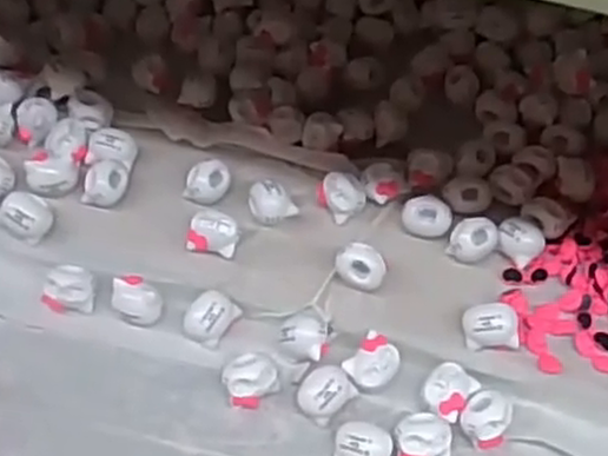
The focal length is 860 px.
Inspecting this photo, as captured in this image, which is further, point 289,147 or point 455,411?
point 289,147

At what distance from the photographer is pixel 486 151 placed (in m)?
0.480

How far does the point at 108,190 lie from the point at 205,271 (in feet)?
0.223

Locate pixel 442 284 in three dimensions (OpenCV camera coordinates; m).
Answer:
(0.071, 0.029, 0.440)

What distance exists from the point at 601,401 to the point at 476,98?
194 mm

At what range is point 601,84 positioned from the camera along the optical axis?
0.518 m

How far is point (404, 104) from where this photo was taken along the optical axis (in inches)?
19.77

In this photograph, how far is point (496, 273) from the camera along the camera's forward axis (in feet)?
1.469

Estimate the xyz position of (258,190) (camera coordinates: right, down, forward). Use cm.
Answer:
(-2.4, -2.0, 45.2)

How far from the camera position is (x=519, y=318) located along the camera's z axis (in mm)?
423

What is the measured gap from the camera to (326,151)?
0.484m

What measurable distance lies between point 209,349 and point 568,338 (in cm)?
17.8

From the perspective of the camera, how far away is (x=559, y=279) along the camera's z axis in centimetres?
44.2

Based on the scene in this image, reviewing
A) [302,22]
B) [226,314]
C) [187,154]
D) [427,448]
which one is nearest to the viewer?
[427,448]

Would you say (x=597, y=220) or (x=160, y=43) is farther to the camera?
(x=160, y=43)

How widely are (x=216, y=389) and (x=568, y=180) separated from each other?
0.716ft

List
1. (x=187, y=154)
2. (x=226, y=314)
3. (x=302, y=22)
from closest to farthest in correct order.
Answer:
(x=226, y=314) < (x=187, y=154) < (x=302, y=22)

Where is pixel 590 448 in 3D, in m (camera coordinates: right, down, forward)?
(0.134, 0.103, 0.402)

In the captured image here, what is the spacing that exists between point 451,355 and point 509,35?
0.223 metres

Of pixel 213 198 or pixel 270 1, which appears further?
pixel 270 1

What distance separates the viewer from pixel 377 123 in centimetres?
49.2

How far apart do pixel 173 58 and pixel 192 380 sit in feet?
0.688

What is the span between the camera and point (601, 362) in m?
0.415
